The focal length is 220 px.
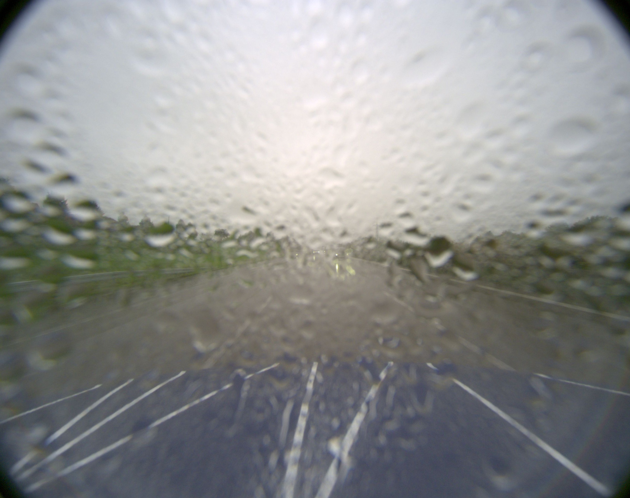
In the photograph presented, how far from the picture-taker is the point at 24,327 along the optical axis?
5.23 m

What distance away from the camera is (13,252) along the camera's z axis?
2049cm

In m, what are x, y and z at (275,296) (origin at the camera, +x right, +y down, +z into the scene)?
(-1.43, 1.61, 7.86)

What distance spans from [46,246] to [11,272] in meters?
19.4

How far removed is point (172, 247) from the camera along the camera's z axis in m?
48.0

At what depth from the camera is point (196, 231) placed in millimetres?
60570

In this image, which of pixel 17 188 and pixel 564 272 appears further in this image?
pixel 17 188

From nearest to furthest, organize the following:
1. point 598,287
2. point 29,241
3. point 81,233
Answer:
point 598,287, point 29,241, point 81,233

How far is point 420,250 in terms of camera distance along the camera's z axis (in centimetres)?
1587

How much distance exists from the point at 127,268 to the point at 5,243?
16.0 meters

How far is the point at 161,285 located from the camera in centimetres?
1201

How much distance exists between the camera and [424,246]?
15.4 m

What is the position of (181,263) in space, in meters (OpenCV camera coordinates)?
(-13.89, 1.26, 22.78)

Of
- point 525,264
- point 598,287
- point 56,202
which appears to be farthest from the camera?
point 56,202

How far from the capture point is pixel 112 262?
2005cm

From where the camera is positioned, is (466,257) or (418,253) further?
(418,253)

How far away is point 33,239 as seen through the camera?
24440 mm

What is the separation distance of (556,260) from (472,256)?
3673 mm

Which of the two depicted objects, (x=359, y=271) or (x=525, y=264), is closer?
(x=525, y=264)

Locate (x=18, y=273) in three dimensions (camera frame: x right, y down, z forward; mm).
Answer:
(-14485, 1080, 10753)

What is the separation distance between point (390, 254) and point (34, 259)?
107 feet

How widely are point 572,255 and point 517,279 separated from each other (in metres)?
1.65

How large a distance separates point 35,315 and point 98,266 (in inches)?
512
